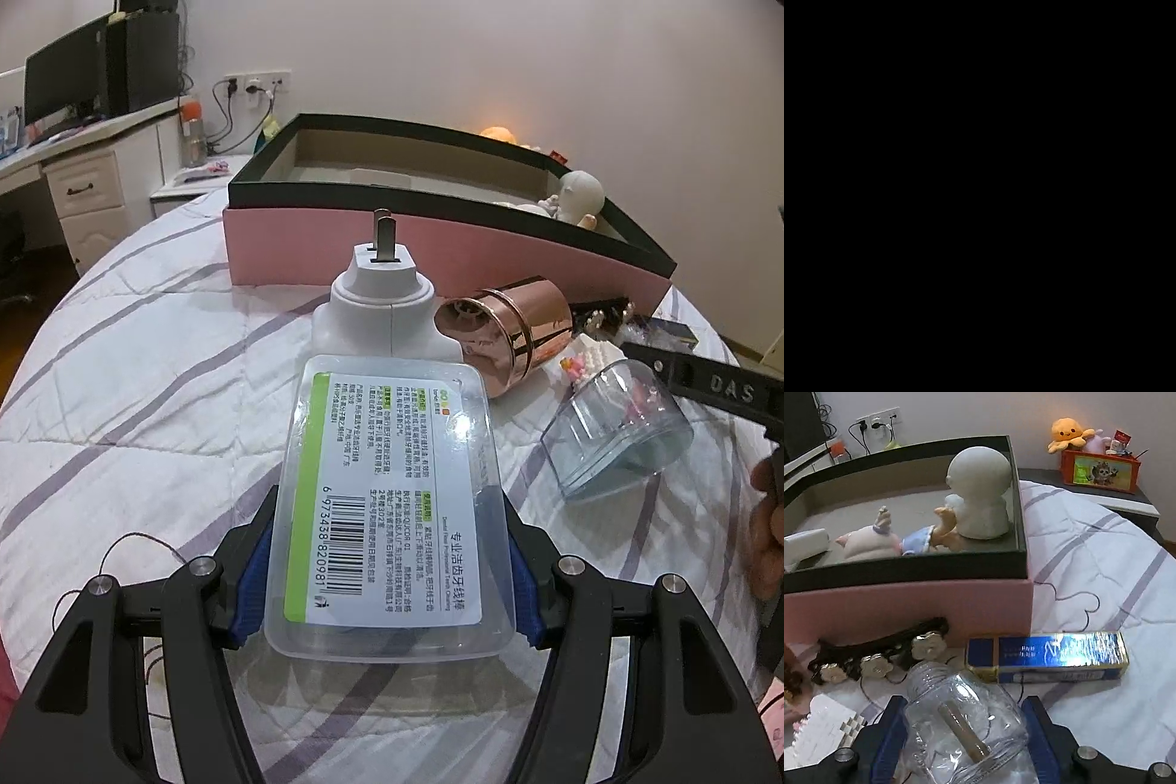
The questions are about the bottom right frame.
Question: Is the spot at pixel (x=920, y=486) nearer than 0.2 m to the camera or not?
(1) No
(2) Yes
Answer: 1

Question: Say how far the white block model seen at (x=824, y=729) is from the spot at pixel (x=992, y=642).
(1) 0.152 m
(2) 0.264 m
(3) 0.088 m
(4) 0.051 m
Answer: 3

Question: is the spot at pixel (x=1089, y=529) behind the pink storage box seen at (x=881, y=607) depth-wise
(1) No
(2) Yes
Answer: 2

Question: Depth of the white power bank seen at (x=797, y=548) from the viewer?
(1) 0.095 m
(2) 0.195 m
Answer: 2

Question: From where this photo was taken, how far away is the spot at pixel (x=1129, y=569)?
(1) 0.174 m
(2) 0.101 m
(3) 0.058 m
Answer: 1

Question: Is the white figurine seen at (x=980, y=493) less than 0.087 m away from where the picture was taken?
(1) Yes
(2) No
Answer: 2

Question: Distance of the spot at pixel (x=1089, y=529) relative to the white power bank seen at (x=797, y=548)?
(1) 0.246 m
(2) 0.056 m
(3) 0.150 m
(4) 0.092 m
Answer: 1

